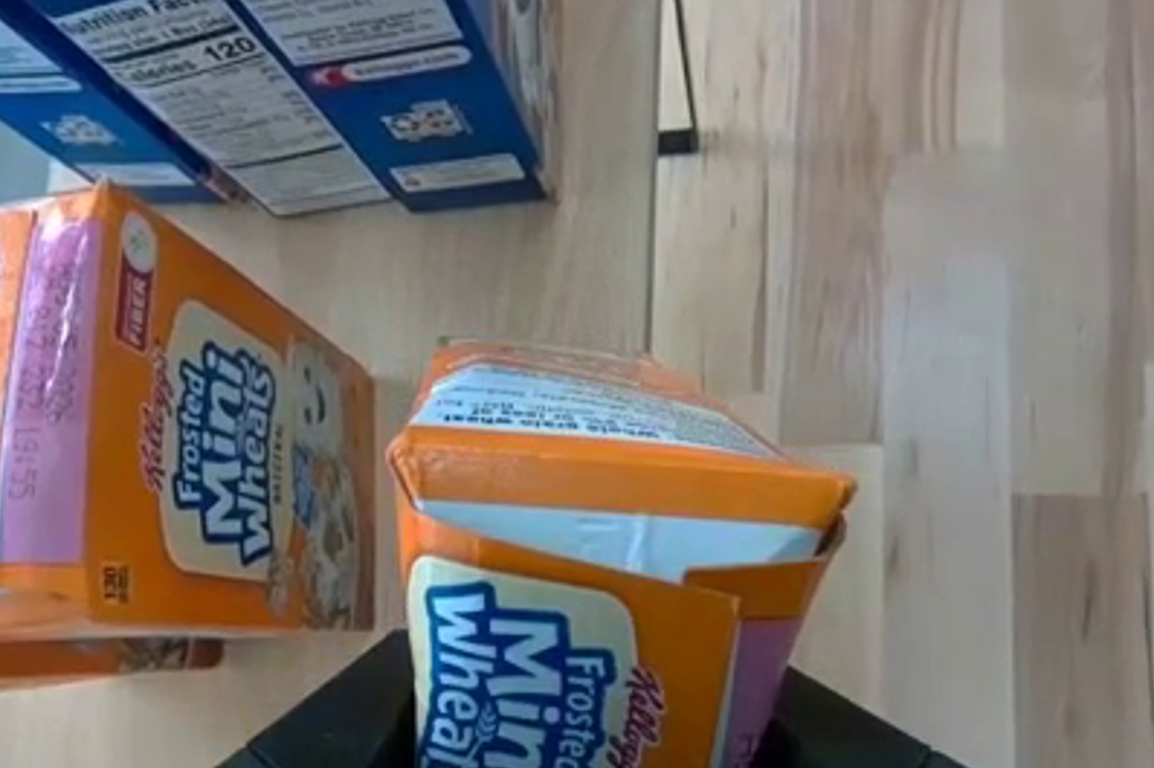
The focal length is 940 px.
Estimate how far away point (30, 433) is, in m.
0.140
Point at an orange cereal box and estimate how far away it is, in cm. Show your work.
Location: (126, 462)
Edges: (123, 192), (123, 633)
Span in pixels = 633 - 192 = 441 px
True span ~ 7.1 cm
Depth = focal length * true span / span in pixels = 940 * 7.1 / 441 = 15.1 cm
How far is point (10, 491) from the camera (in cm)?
13.9
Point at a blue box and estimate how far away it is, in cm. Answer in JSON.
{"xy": [358, 94], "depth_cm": 20.5}
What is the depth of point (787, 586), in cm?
7.2
